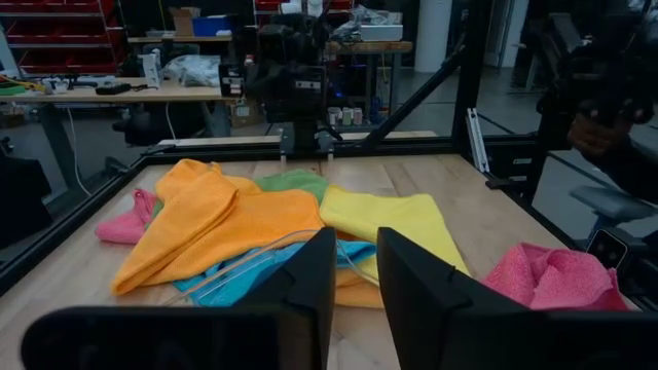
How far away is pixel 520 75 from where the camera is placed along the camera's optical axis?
4.31 meters

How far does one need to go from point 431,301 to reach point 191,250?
0.40 meters

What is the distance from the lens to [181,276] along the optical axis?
1.317 ft

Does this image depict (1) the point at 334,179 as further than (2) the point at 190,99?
No

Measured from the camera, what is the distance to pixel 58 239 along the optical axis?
469mm

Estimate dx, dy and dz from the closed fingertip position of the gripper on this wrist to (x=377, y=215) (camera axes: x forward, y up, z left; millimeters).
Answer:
(413, -23, -62)

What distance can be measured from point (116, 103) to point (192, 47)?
0.80 meters

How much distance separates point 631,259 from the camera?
1.226 feet

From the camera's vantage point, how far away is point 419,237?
1.538 ft

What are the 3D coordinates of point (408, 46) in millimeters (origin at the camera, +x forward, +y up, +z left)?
(2020, 864, -469)

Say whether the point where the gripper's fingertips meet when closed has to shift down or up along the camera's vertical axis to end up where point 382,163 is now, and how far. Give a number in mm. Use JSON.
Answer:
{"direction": "up", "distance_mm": 74}

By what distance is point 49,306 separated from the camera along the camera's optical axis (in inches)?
14.48

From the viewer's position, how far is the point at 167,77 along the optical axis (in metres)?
2.22

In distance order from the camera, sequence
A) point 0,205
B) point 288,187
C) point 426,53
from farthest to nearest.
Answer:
point 426,53, point 0,205, point 288,187

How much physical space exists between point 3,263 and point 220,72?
38.7 cm

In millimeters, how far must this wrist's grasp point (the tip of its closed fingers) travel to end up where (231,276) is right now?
293

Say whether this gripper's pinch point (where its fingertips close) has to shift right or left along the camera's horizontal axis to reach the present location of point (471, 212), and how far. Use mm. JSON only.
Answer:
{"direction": "right", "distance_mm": 224}

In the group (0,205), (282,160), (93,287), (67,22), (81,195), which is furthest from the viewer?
(67,22)

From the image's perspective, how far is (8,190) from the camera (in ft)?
6.25

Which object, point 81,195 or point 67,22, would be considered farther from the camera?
point 67,22

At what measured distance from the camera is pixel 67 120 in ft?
8.12

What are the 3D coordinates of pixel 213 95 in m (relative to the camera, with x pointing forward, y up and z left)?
(1.888, 0.532, 0.673)

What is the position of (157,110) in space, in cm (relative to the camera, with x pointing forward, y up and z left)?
(228.3, 53.8, 120.0)

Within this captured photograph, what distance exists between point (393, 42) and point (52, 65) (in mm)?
3701

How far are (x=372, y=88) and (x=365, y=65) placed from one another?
19.6cm

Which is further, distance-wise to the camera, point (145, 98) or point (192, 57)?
point (192, 57)

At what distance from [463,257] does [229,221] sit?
0.32 meters
